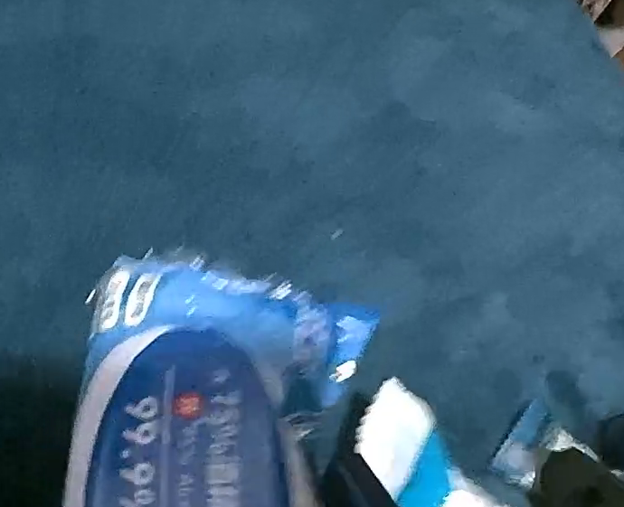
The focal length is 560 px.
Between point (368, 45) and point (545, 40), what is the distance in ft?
0.537

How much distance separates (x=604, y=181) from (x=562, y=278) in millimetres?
90

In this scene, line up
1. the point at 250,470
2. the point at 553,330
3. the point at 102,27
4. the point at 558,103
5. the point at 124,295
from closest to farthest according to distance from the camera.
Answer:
the point at 250,470 → the point at 124,295 → the point at 102,27 → the point at 553,330 → the point at 558,103

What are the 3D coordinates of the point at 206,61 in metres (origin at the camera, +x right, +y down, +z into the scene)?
(-0.035, -0.071, 0.195)

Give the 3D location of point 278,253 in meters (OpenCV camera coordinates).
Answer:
(-0.010, 0.000, 0.170)

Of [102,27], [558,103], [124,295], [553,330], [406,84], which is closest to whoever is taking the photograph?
[124,295]

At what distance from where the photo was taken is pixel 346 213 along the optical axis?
0.618 feet

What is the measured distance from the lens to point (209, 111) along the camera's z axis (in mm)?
184

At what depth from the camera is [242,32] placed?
0.688ft

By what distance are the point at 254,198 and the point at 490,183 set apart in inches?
4.36

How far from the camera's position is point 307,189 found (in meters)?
0.186

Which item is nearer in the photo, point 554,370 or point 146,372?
point 146,372

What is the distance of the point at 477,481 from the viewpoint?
0.165 metres

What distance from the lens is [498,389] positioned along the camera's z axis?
0.185 m

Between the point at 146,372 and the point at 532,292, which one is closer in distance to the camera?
the point at 146,372

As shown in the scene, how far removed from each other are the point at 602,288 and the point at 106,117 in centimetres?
22.2

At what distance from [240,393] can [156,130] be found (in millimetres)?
107

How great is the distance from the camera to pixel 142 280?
0.116m

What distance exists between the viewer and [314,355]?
0.111 m

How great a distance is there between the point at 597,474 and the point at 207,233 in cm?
14.0

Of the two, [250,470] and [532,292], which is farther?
[532,292]

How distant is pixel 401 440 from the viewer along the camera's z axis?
0.431 feet

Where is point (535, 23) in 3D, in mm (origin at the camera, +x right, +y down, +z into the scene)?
(158, -152, 330)
